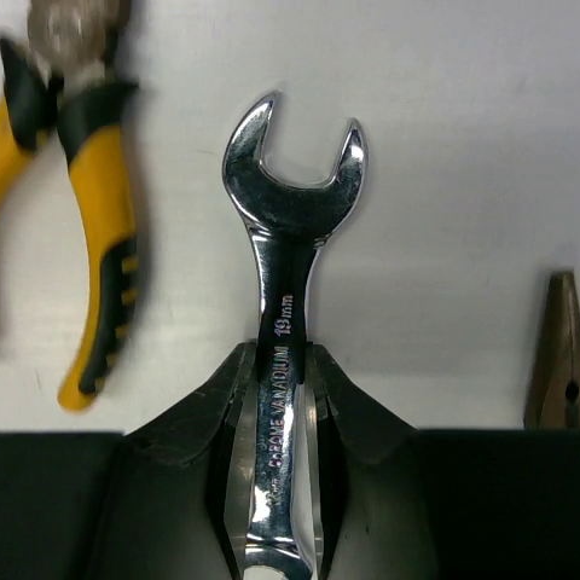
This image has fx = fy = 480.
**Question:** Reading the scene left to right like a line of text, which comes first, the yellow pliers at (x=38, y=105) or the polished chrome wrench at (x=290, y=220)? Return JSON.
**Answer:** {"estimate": "the yellow pliers"}

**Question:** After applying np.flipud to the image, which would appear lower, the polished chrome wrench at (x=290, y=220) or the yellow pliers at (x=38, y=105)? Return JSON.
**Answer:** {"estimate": "the yellow pliers"}

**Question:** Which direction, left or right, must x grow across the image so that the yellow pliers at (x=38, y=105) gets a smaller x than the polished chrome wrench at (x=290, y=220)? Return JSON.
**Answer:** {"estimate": "right"}

